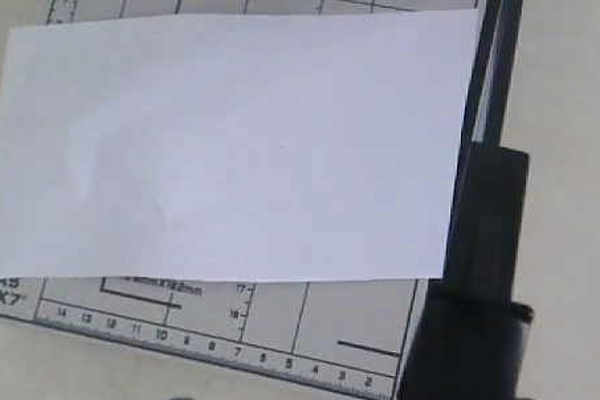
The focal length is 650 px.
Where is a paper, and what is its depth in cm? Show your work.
Pixel: (204, 147)
Edge pixels: (228, 17), (232, 280)
Span in pixels = √((232 - 228)² + (280 - 17)²) = 263 px
Real span ≈ 10.7 cm
Distance from the camera = focal length × real span / span in pixels = 650 × 10.7 / 263 = 26.4 cm
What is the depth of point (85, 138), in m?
0.262
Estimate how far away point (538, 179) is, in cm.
28.0
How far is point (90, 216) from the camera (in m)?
0.256
